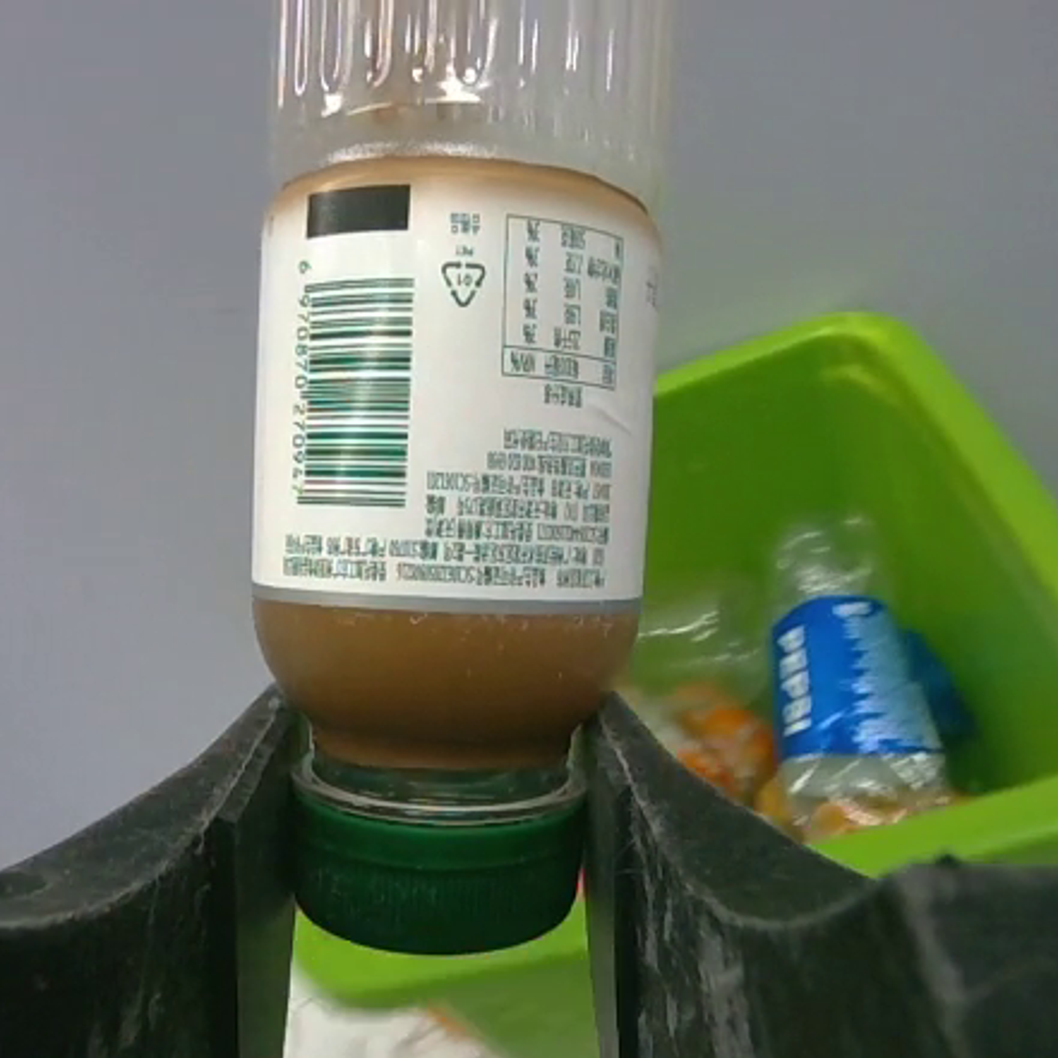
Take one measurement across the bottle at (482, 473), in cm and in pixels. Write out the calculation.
Real size ≈ 5.0 cm
Edge pixels: (258, 464), (646, 480)
Apparent size = sqrt((646 - 258)^2 + (480 - 464)^2) = 388 px
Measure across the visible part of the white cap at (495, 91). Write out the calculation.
Real size ≈ 4.9 cm
Edge pixels: (276, 77), (666, 103)
Apparent size = sqrt((666 - 276)^2 + (103 - 77)^2) = 391 px
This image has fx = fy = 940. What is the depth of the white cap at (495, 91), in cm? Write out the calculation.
Depth = focal length * real size / apparent size = 940 * 4.9 / 391 = 11.8 cm
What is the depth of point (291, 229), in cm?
11.5
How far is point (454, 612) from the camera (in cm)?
11.0
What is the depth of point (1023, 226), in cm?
42.9
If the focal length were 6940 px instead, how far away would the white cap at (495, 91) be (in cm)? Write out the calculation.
Depth = focal length * real size / apparent size = 6940 * 4.9 / 391 = 87.0 cm
